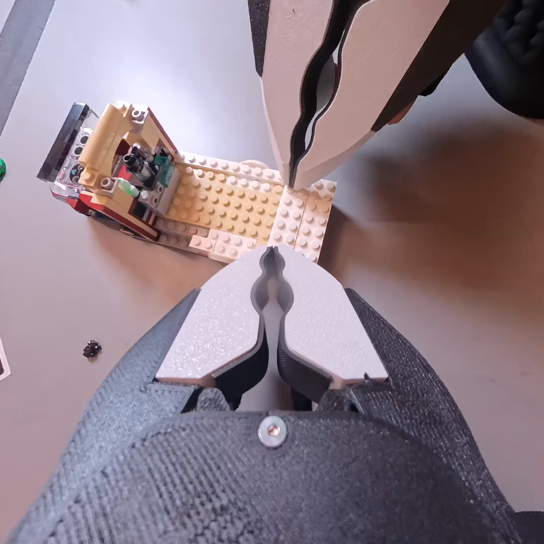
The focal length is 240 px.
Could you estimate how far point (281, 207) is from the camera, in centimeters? 15.3 cm.
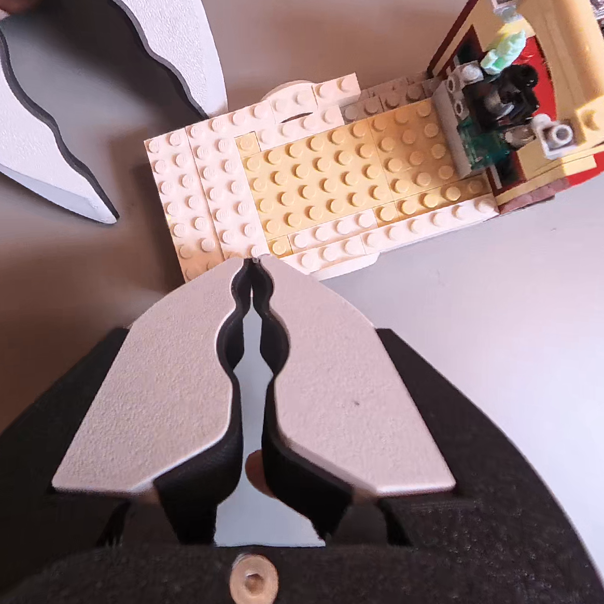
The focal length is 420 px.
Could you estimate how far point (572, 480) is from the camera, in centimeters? 17.6 cm.
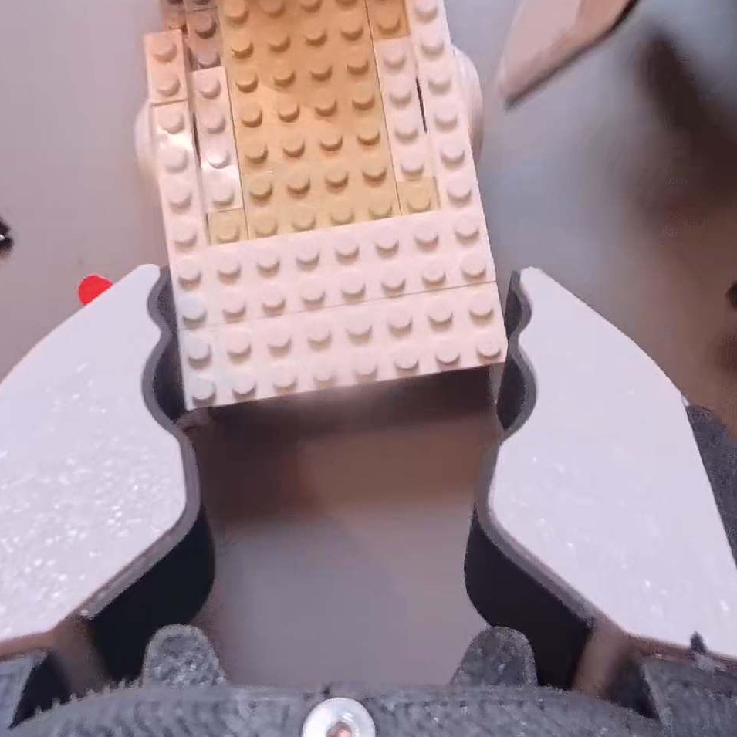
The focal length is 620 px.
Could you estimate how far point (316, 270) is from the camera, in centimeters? 12.3 cm.
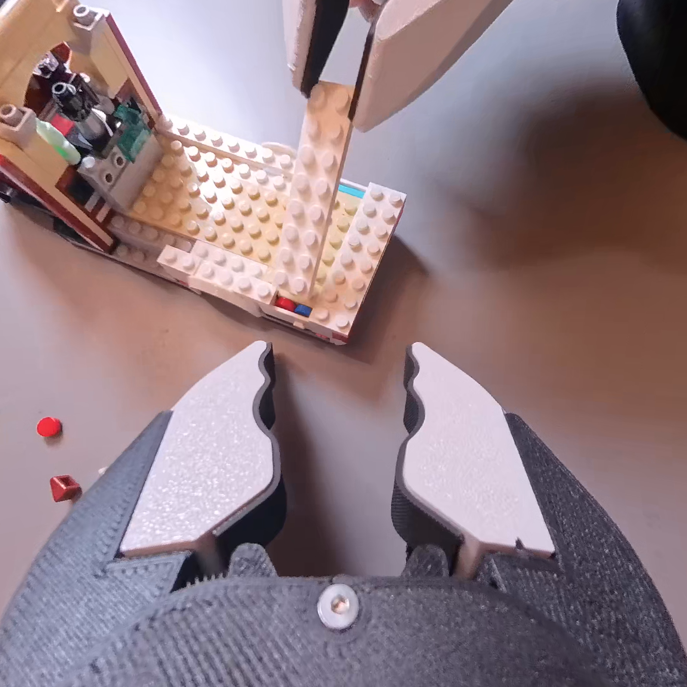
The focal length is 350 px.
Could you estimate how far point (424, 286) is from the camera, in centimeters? 15.9 cm.
